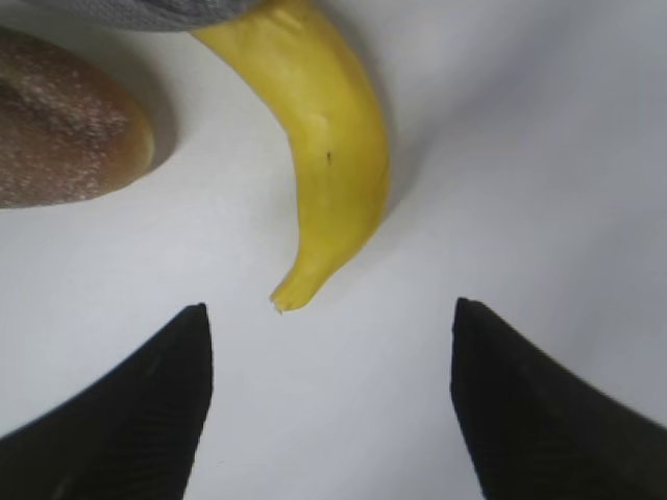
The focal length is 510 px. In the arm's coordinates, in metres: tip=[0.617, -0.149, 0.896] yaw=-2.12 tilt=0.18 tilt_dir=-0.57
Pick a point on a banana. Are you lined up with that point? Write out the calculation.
Banana: at (283, 46)
Spot straight below the gripper: (326, 253)
Gap right in the image ≈ -0.014 m
Gap up in the image ≈ 0.072 m
Image right, in the arm's axes = (cos(yaw), sin(yaw)) = (cos(-2.12), sin(-2.12)) = (-0.522, -0.853)
Image up, in the arm's axes = (-sin(yaw), cos(yaw)) = (0.853, -0.522)
Move = gap right × image right + gap up × image up = -0.014 × (-0.522, -0.853) + 0.072 × (0.853, -0.522) = (0.069, -0.026) m
Target = tip + move = (0.617, -0.149) + (0.069, -0.026) = (0.686, -0.175) m
Distance to move = √(0.069² + (-0.026)²) = 0.074 m
Lined up (within 0.02 m)? 0.074 ≥ 0.02, so no
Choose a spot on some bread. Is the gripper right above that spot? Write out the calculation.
Bread: at (75, 134)
Spot straight below the gripper: (326, 253)
Gap right in the image ≈ -0.081 m
Gap up in the image ≈ 0.044 m
Image right, in the arm's axes = (cos(yaw), sin(yaw)) = (cos(-2.12), sin(-2.12)) = (-0.522, -0.853)
Image up, in the arm's axes = (-sin(yaw), cos(yaw)) = (0.853, -0.522)
Move = gap right × image right + gap up × image up = -0.081 × (-0.522, -0.853) + 0.044 × (0.853, -0.522) = (0.080, 0.046) m
Target = tip + move = (0.617, -0.149) + (0.080, 0.046) = (0.697, -0.103) m
Distance to move = √(0.080² + 0.046²) = 0.092 m
Lined up (within 0.02 m)? 0.092 ≥ 0.02, so no
